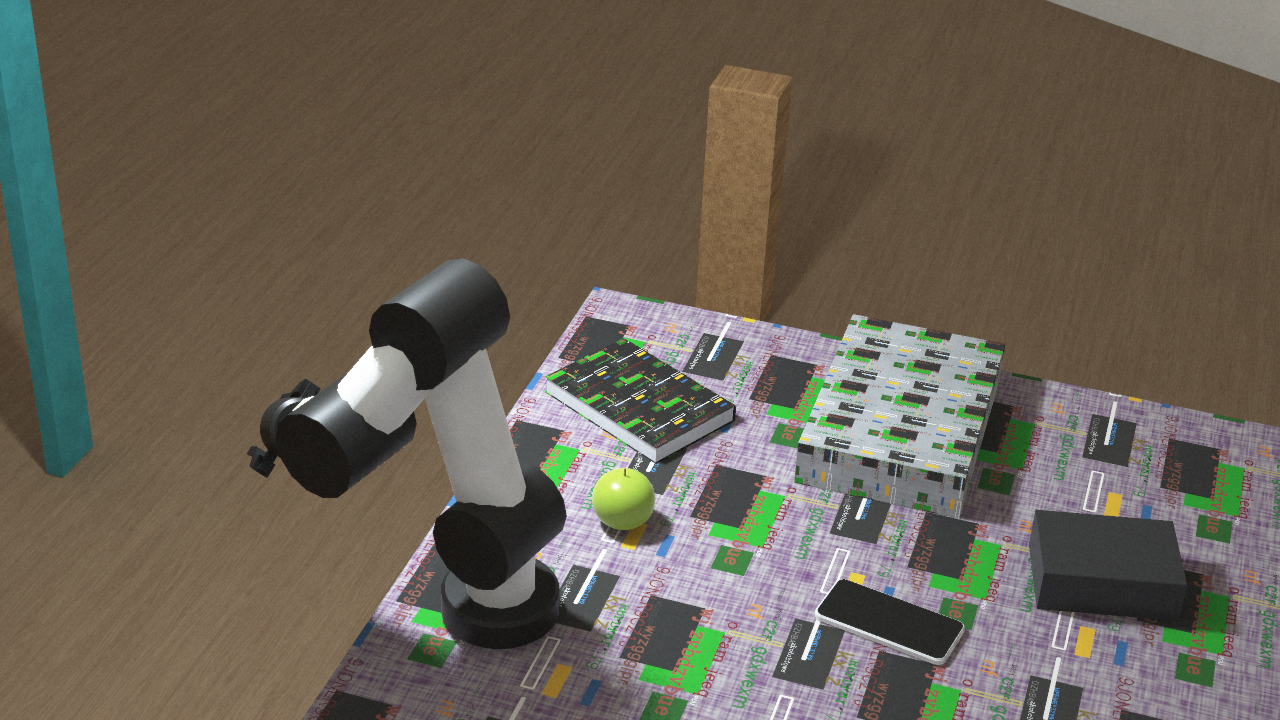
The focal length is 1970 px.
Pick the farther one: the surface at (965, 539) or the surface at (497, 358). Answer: The surface at (497, 358).
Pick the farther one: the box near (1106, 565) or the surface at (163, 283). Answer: The surface at (163, 283).
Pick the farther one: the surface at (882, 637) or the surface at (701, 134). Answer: The surface at (701, 134).
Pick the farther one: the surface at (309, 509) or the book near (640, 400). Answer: The surface at (309, 509).
